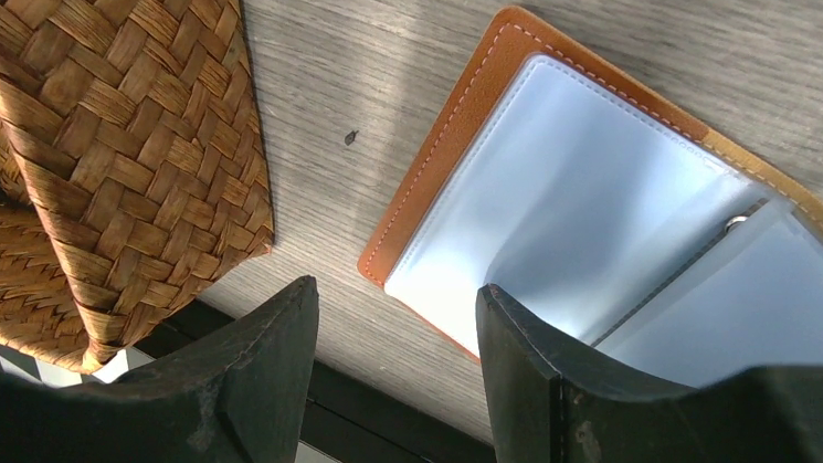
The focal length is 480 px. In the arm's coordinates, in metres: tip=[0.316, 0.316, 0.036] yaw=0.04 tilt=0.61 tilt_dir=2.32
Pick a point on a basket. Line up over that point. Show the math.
Basket: pixel (92, 56)
Going straight down, the gripper lands at: (419, 263)
Error right in the picture ≈ -0.059 m
Error up in the picture ≈ 0.068 m
Picture right, in the arm's axes = (cos(yaw), sin(yaw)) = (cos(0.04), sin(0.04)) = (0.999, 0.040)
Picture up, in the arm's axes = (-sin(yaw), cos(yaw)) = (-0.040, 0.999)
Move = error right * picture right + error up * picture up = -0.059 * (0.999, 0.040) + 0.068 * (-0.040, 0.999) = (-0.062, 0.066) m
Target = tip + move = (0.316, 0.316) + (-0.062, 0.066) = (0.254, 0.382) m
Distance to move = sqrt((-0.062)^2 + 0.066^2) = 0.091 m
Lined up to begin with (within 0.02 m)? 0.091 >= 0.02, so no
